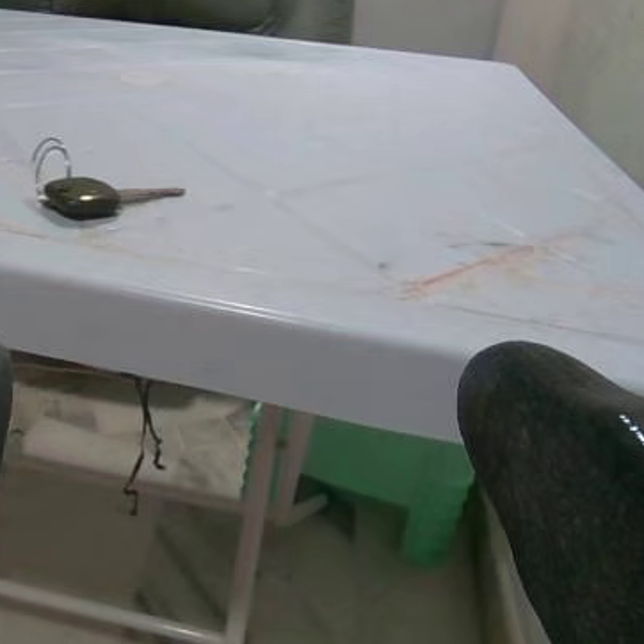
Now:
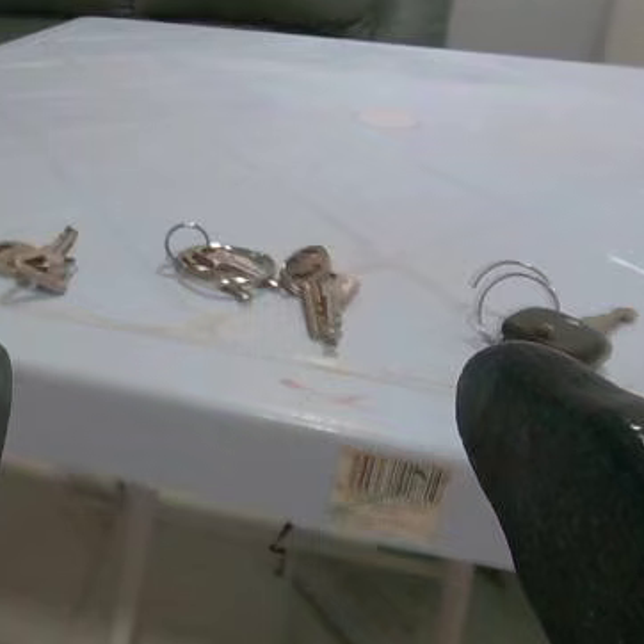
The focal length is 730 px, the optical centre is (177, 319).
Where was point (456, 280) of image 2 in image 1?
[60, 170]
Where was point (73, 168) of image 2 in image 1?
out of view
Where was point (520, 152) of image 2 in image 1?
[238, 105]
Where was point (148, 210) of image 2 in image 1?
out of view
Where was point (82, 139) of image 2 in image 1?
out of view
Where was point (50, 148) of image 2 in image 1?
out of view
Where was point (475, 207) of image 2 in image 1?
[143, 134]
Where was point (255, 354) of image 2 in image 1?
out of view
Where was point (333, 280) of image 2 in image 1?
out of view
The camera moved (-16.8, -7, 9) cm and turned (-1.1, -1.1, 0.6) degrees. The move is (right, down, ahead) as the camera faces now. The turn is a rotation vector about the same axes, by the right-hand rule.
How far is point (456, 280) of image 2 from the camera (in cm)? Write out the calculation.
Match in image 1: (60, 170)
Lens distortion: small
Corrected for the turn = (60, 170) rotated by (1.1, 1.1, -0.6) degrees = (72, 157)
Disparity in x = 72 - 456 = -384 px
Pixels from centre = 72 - 177 = -105 px
Depth = (focal length * move right - pixels from centre * move ahead) / disparity = (730 * (-16.8) - (-105) * 9) / (-384) = (-12264 - (-945)) / (-384) = -11319 / (-384) = 29.5 cm
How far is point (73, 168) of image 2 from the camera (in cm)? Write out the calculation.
Match in image 1: out of view, so can't triangulate
Depth ≈ 38.7 cm
